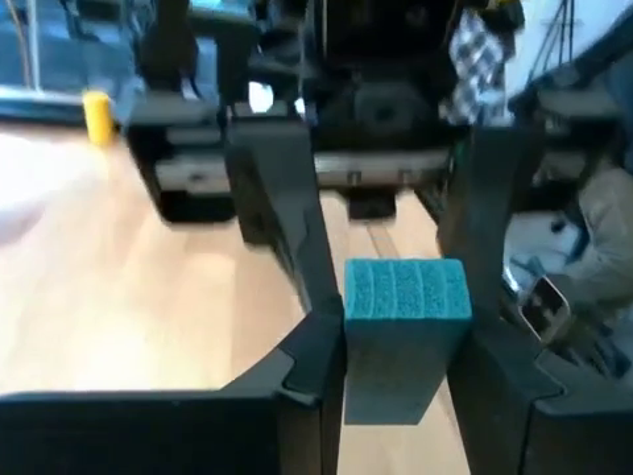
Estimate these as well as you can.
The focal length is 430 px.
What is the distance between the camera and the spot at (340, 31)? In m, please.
0.153

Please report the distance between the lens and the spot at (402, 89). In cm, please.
16.4

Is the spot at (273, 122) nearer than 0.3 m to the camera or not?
Yes

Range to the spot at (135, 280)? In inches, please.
14.0

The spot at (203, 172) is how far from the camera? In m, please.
0.169

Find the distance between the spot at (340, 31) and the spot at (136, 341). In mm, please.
247

